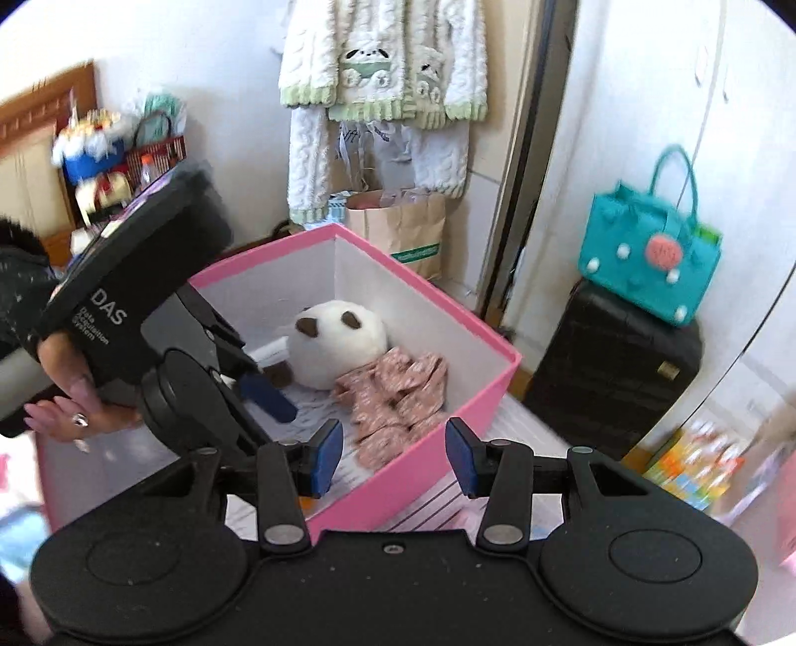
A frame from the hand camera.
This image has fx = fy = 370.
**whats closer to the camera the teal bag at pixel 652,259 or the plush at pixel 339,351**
The plush.

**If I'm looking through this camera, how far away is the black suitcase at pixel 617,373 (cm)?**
73.1 centimeters.

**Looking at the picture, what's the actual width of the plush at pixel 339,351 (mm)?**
83 millimeters.

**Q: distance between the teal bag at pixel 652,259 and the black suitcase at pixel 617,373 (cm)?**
27.4 centimeters.

